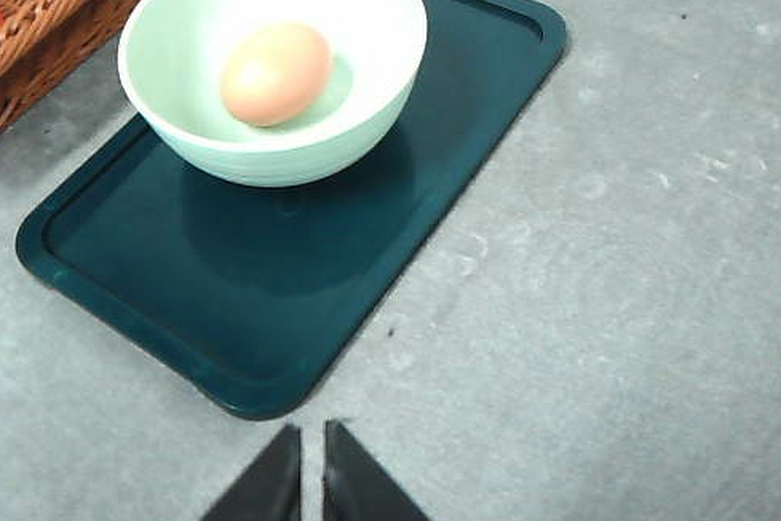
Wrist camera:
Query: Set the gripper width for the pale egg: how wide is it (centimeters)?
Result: Around 5.6 centimeters across.
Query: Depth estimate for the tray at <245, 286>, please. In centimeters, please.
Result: About 31.5 centimeters from the camera.
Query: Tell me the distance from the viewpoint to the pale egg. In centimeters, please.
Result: 33.2 centimeters, roughly.
